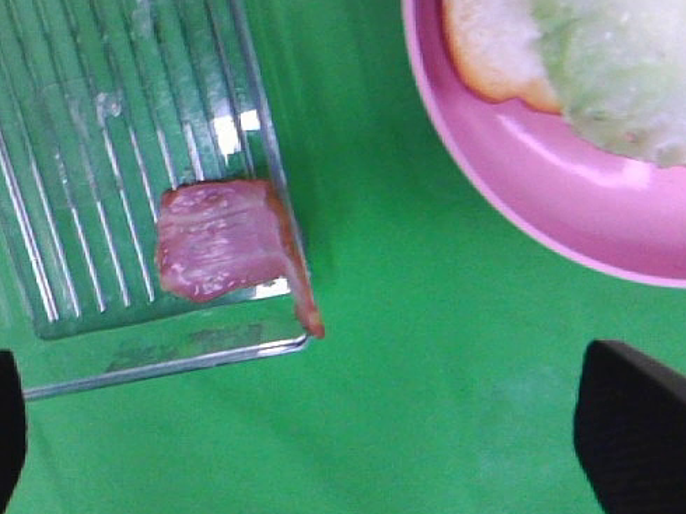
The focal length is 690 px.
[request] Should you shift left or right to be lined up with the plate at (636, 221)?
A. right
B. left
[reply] A
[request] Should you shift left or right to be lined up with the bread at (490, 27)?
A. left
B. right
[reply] B
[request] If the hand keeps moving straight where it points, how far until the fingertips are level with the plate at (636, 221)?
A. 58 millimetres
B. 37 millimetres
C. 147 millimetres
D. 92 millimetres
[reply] C
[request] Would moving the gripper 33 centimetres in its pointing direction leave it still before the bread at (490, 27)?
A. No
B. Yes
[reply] A
